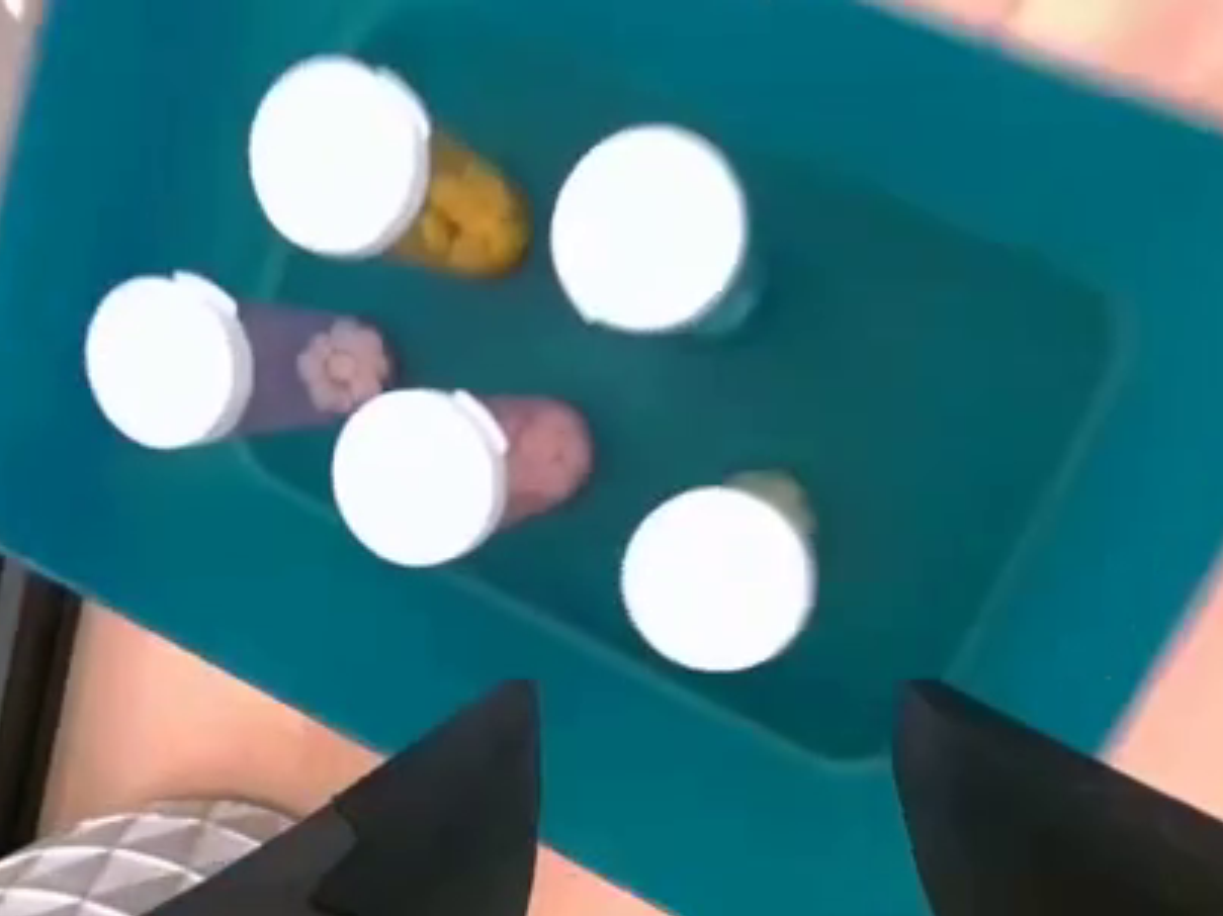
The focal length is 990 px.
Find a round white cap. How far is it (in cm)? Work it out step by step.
Position in the image: (717, 580)
Edge pixels: (650, 514), (783, 647)
Size in the image = sqrt((783 - 650)^2 + (647 - 514)^2) = 188 px
Physical size: about 2.6 cm
Depth = focal length * physical size / size in the image = 990 * 2.6 / 188 = 13.7 cm
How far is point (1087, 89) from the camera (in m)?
0.116
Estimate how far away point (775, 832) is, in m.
0.170
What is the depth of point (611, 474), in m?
0.204
